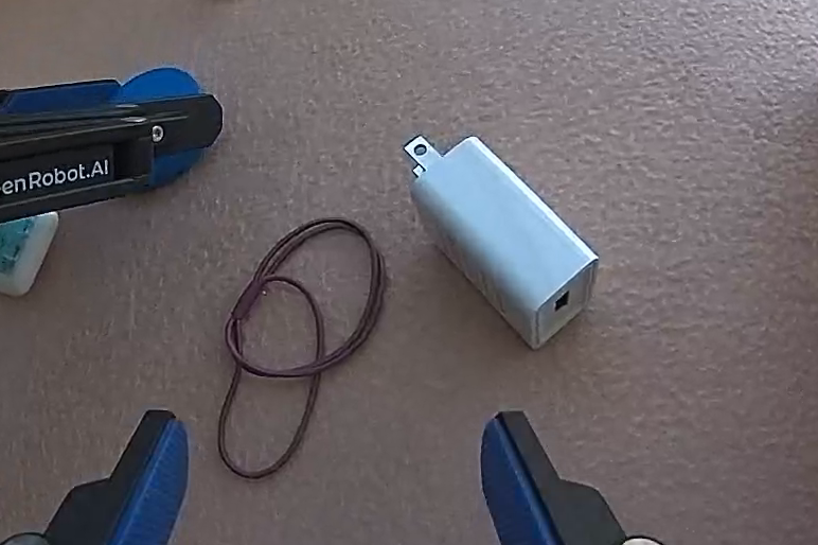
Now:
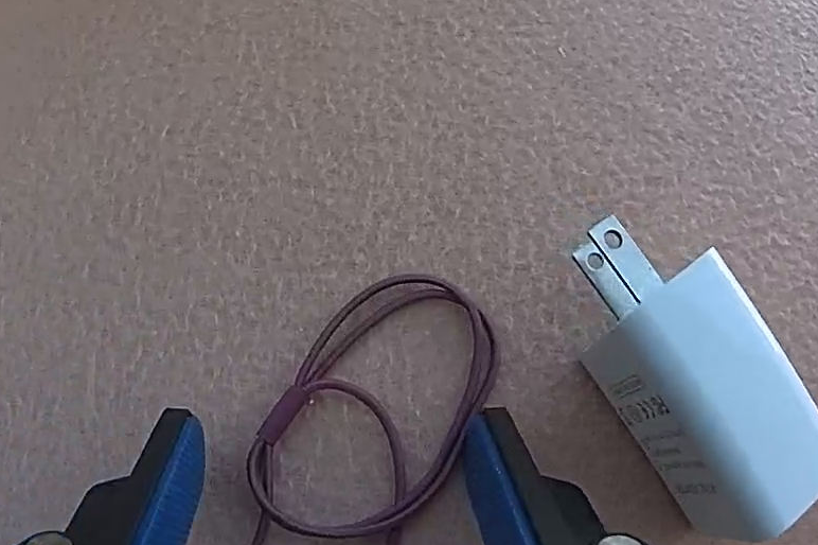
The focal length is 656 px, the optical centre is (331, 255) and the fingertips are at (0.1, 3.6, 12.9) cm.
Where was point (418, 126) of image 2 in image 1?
[324, 115]
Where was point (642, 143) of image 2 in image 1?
[478, 95]
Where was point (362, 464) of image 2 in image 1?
[296, 326]
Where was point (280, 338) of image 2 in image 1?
[244, 258]
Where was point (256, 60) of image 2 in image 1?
[224, 93]
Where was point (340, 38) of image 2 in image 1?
[276, 69]
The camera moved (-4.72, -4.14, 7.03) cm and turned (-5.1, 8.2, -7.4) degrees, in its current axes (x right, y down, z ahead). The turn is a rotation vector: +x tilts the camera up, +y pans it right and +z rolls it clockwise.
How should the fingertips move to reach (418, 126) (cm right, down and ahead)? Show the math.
Match in image 1: (324, 115)
Lens distortion: small
Without the rotation = (324, 115) rotated by (5.1, -8.2, 7.4) degrees = (251, 45)
Shift in x = 251 - 418 = -167 px
Pixels from centre = 251 - 331 = -80 px
Depth = (focal length × move right - pixels from centre × move ahead) / shift = (656 × (-4.72) - (-80) × 7.03) / (-167) = (-3096.32 - (-562.4)) / (-167) = -2533.92 / (-167) = 15.2 cm
Right of the camera = (x - centre x) × depth / focal length = (418 - 331) × 15.2 / 656 = 2.0 cm
Down from the camera = (y - centre y) × depth / focal length = (126 - 255) × 15.2 / 656 = -3.0 cm
From the fingertips = (right, down, depth) - fingertips = (2.0, -3.0, 15.2) - (0.1, 3.6, 12.9) = (1.9, -6.6, 2.3) cm
Between the fingers? no
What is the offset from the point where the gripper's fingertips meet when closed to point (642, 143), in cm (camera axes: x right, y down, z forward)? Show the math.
Match in image 1: (478, 95)
Lens distortion: too large to triangulate
Depth ≈ 14.2 cm
Right of the camera ≈ 7.4 cm
Down from the camera ≈ -2.7 cm
From the fingertips = (right, down, depth) - fingertips = (7.4, -2.7, 14.2) - (0.1, 3.6, 12.9) = (7.3, -6.3, 1.3) cm
Between the fingers? no
